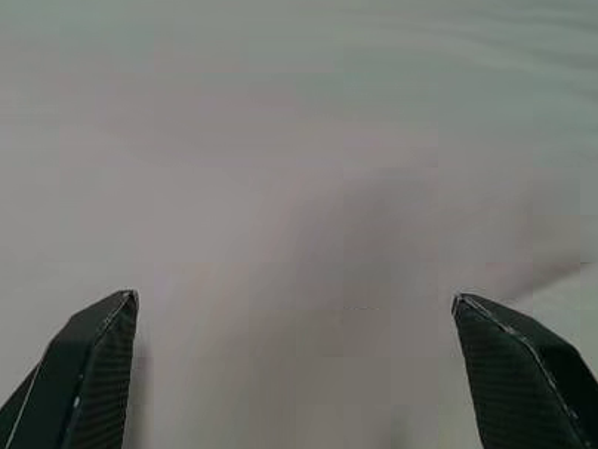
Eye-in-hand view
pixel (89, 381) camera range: 0.08 m
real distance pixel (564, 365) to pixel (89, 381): 0.06 m
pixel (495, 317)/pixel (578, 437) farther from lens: pixel (495, 317)
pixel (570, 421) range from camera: 0.08 m
